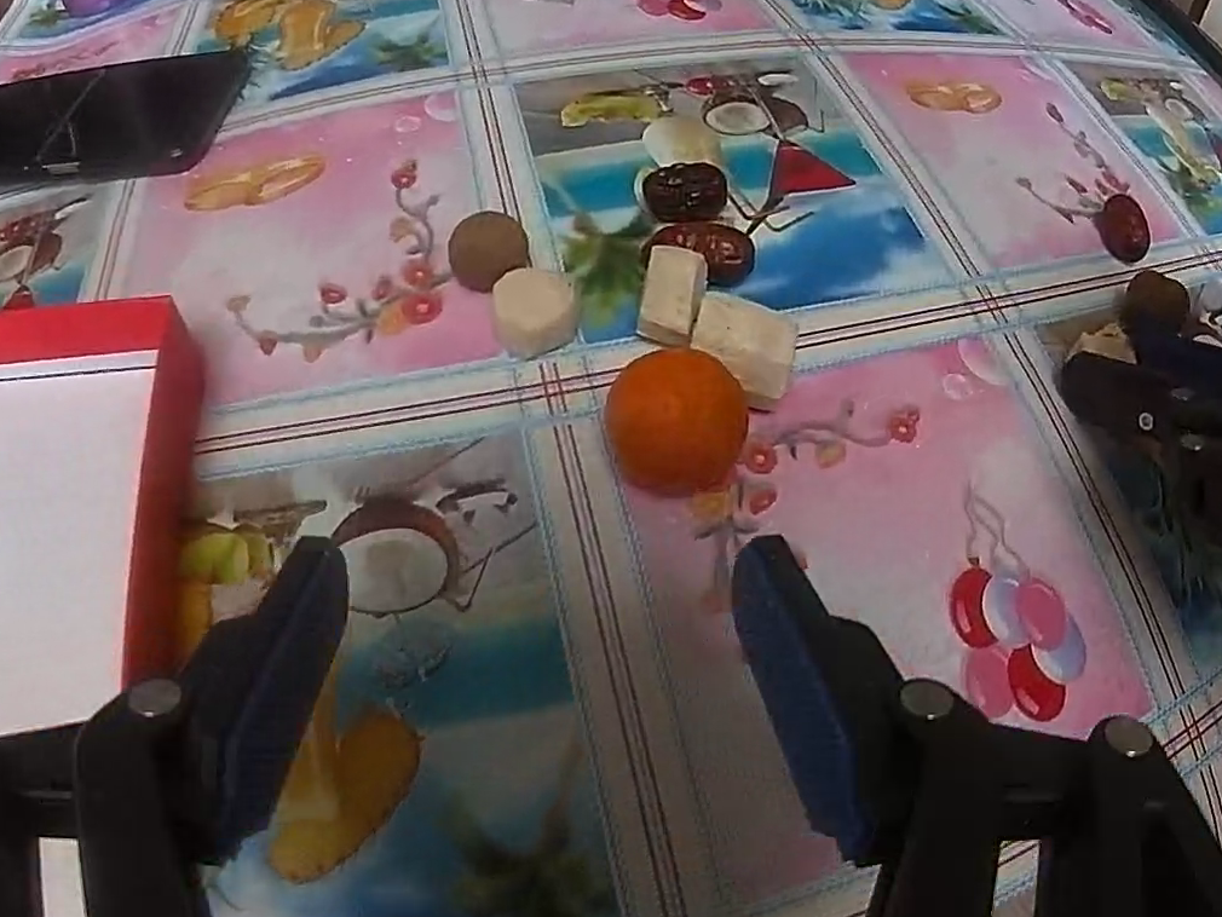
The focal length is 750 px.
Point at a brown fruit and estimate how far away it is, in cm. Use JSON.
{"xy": [489, 249], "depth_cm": 20.6}
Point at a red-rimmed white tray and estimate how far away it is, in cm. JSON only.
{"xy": [162, 443], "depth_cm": 16.5}
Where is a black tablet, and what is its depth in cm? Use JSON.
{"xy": [90, 125], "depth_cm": 26.9}
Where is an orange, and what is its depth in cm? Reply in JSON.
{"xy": [676, 419], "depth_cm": 16.0}
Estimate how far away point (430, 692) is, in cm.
15.2
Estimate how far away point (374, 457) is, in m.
0.19
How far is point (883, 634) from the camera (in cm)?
15.3
